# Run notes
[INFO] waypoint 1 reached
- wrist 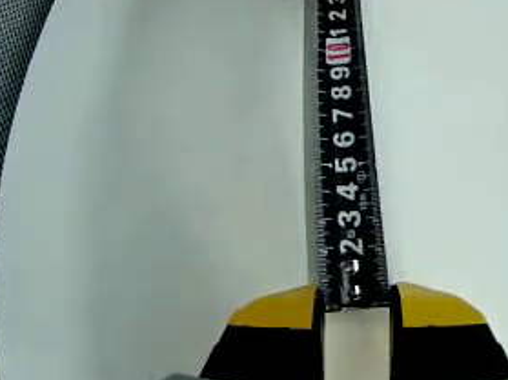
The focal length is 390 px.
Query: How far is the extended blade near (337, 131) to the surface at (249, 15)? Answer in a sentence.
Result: The Euclidean distance from the extended blade near (337, 131) to the surface at (249, 15) measures 8 centimeters.
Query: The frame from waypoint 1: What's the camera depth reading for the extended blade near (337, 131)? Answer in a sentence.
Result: Seen from the camera, the extended blade near (337, 131) lies at a depth of 14 centimeters.
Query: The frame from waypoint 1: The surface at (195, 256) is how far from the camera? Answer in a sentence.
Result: The photo places the surface at (195, 256) at a depth of 15 centimeters.
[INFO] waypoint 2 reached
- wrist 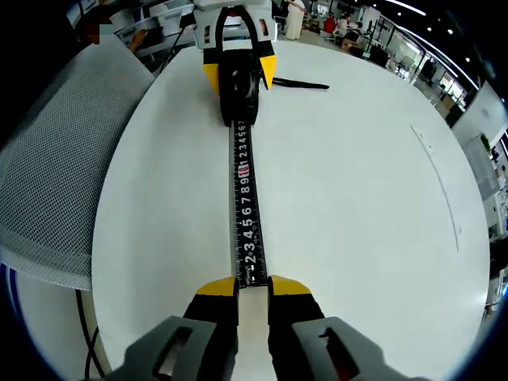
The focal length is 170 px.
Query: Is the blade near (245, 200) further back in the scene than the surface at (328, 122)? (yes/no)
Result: No
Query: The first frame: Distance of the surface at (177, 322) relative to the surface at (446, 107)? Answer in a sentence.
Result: Measured in 3D, the distance from the surface at (446, 107) to the surface at (177, 322) is 14 centimeters.
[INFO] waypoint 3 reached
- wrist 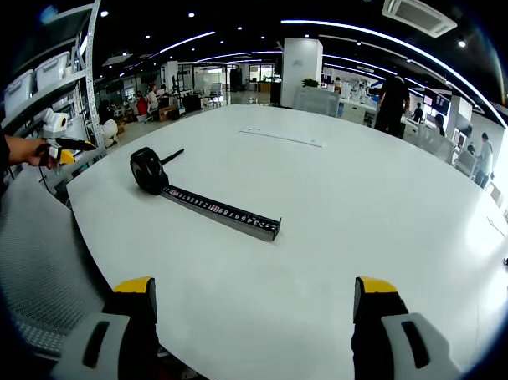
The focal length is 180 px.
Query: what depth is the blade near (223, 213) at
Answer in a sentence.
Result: The distance from the camera to the blade near (223, 213) comes out to 26 centimeters.
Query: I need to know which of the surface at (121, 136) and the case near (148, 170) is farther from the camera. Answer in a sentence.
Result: When the surface at (121, 136) and the case near (148, 170) are compared by camera distance, the farther is the surface at (121, 136).
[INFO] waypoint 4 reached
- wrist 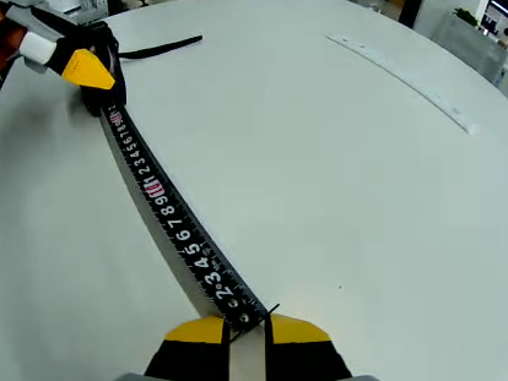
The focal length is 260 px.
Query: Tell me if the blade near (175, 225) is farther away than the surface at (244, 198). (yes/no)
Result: No
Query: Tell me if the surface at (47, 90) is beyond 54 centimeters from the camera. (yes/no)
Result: No
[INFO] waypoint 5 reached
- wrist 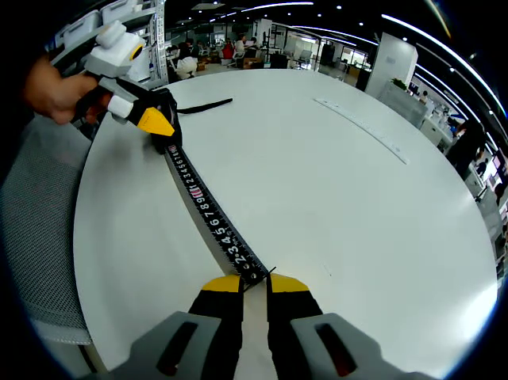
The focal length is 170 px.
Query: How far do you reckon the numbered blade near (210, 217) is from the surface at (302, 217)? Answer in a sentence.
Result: The numbered blade near (210, 217) and the surface at (302, 217) are 9 centimeters apart.
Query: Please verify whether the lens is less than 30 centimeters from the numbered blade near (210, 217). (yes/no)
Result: Yes
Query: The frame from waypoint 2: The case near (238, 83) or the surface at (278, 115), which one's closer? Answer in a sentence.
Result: Of the surface at (278, 115) and the case near (238, 83), the lower depth value goes to the case near (238, 83).
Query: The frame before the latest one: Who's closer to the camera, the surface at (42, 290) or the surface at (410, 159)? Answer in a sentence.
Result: In the comparison between the surface at (42, 290) and the surface at (410, 159), the closer to the camera is the surface at (42, 290).
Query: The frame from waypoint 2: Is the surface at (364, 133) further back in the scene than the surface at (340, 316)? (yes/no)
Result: Yes
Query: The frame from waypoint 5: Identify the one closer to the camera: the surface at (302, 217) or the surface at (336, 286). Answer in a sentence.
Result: Between the surface at (302, 217) and the surface at (336, 286), the lens is nearest to the surface at (336, 286).
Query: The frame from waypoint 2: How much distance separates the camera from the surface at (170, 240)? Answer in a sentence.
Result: The distance from the camera to the surface at (170, 240) is 14 centimeters.
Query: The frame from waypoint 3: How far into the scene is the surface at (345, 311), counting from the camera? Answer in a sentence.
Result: Along the camera's viewing axis, the surface at (345, 311) is 14 centimeters out.
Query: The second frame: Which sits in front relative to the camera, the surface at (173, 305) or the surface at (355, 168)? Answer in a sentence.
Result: Checking the surface at (173, 305) against the surface at (355, 168), the one with less depth is the surface at (173, 305).
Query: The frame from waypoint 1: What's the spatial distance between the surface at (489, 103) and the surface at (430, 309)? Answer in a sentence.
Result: The vector from the surface at (489, 103) to the surface at (430, 309) has a length of 10 centimeters.
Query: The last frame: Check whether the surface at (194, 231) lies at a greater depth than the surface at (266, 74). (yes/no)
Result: No
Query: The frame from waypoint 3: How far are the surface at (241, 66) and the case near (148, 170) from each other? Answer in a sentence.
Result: Measured point to point, the surface at (241, 66) and the case near (148, 170) are 662 centimeters apart.
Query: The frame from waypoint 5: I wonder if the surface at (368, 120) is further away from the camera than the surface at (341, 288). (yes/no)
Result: Yes
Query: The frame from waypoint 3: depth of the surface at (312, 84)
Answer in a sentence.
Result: The distance from the camera to the surface at (312, 84) is 292 centimeters.
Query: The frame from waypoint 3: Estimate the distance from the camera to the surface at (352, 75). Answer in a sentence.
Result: The distance from the camera to the surface at (352, 75) is 467 centimeters.
